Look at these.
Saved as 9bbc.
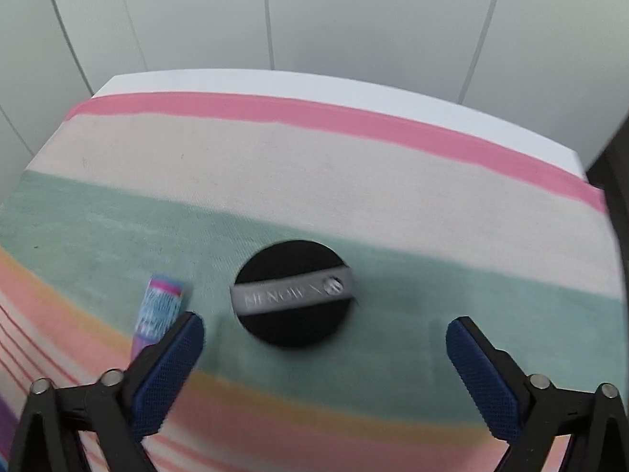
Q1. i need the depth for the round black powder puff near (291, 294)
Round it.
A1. 12 centimeters

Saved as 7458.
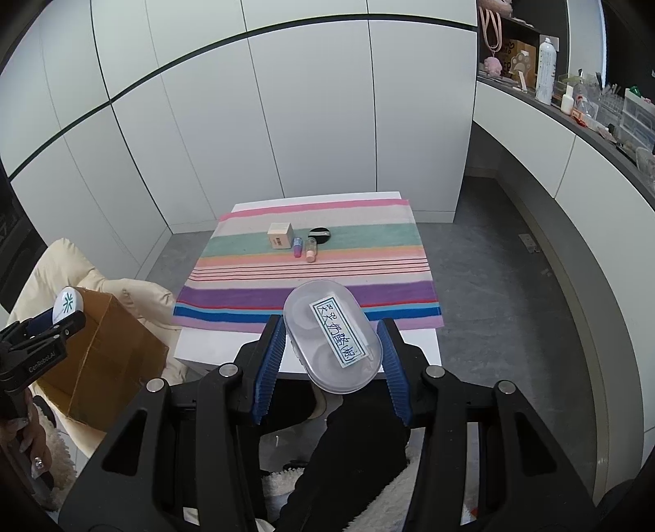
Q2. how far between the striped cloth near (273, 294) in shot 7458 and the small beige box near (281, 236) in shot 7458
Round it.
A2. 14 centimeters

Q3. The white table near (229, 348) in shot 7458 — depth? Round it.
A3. 46 centimeters

